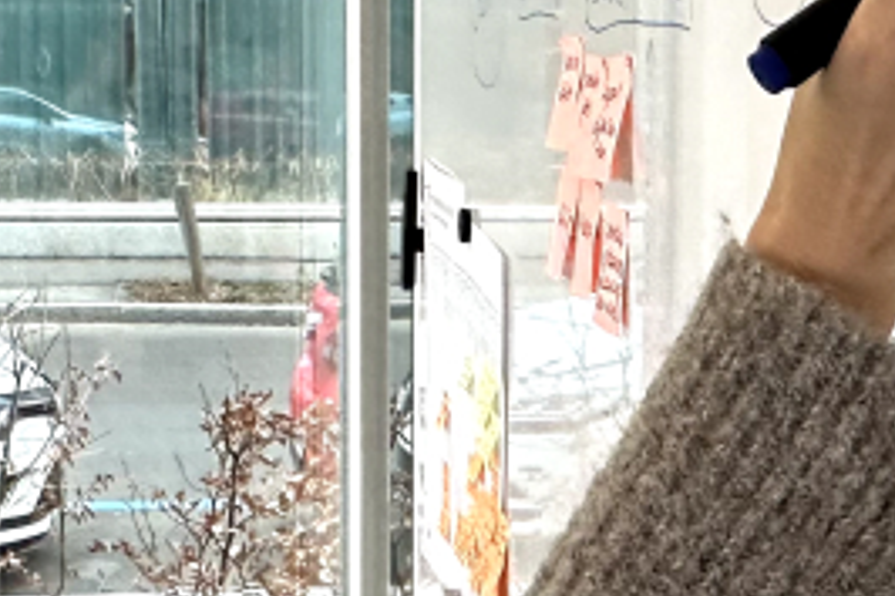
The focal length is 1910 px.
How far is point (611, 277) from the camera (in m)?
1.200
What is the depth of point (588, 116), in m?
1.239
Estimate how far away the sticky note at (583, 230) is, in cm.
125.4
